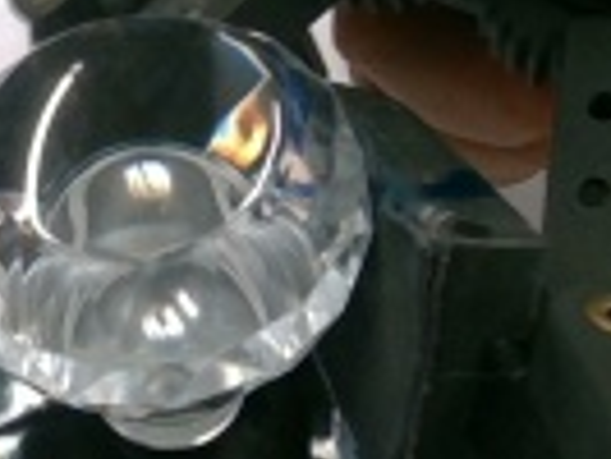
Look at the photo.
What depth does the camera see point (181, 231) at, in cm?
Estimated at 7.7 cm.

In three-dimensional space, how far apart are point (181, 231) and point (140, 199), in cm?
That's roughly 0.4 cm.

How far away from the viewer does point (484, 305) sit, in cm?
The camera is 7.9 cm from point (484, 305).

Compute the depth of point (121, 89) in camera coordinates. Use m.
I'd estimate 0.078 m.

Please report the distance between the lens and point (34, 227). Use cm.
7.5 cm.

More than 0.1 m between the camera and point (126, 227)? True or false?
False

